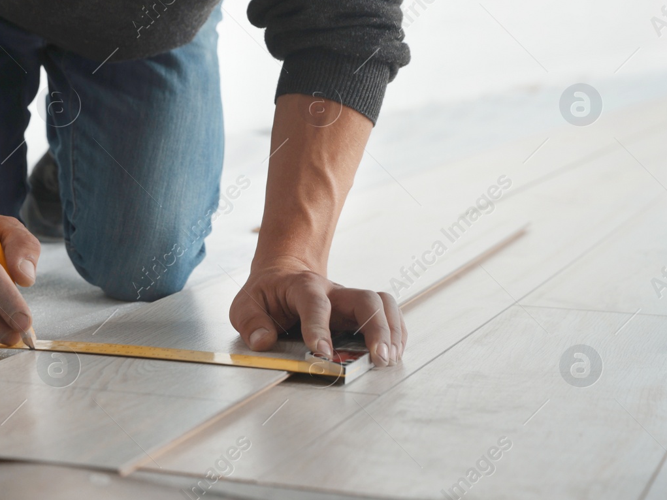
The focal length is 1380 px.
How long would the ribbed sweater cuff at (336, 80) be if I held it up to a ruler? 0.085 m, roughly.
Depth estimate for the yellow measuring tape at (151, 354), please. Roughly 1.034 m from the viewpoint.
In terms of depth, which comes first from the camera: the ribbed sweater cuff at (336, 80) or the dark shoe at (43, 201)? Pretty sure it's the ribbed sweater cuff.
